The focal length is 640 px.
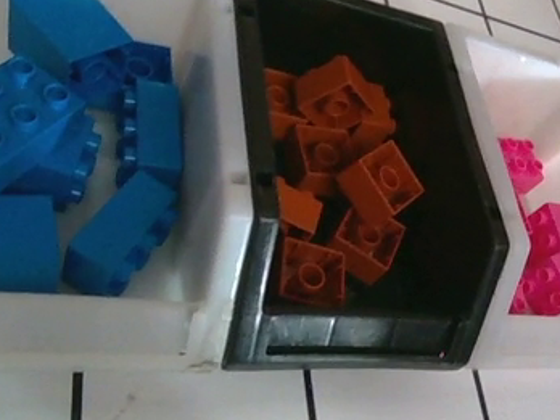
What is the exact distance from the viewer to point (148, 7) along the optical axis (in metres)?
0.310

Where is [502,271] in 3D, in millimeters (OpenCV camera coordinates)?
(99, 27, 272)

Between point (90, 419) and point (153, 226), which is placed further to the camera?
point (153, 226)

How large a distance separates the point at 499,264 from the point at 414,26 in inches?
5.41

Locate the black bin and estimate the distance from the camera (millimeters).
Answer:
[362, 345], 268 millimeters

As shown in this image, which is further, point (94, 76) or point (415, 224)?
point (415, 224)

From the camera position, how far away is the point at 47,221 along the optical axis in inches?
9.92

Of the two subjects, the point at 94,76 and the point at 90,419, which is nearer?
the point at 90,419

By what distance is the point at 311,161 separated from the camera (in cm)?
33.4

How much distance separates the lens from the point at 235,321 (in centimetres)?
24.1

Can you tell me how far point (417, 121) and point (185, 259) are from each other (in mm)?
152

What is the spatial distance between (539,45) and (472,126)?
0.278 metres

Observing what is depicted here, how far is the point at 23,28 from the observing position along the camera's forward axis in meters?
0.278

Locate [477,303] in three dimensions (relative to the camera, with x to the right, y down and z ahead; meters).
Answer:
(0.089, 0.042, 0.276)

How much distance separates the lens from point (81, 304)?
228 millimetres

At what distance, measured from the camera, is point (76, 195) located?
0.933 feet

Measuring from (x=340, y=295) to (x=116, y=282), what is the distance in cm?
9.8

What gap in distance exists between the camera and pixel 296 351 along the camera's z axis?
10.15 inches
